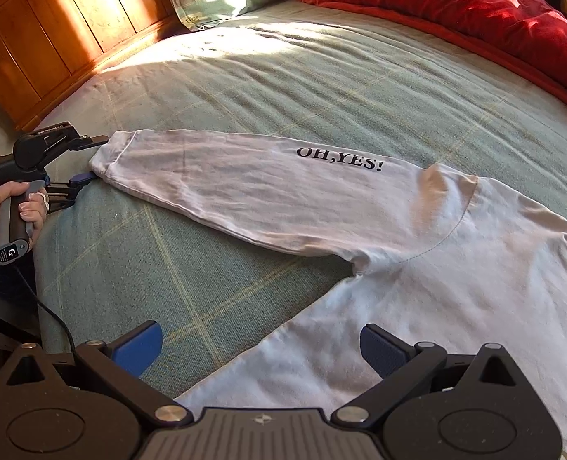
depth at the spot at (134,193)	34 centimeters
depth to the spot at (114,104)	53 centimeters
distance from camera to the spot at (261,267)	25 centimeters
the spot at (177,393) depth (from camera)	20 centimeters
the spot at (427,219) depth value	24 centimeters
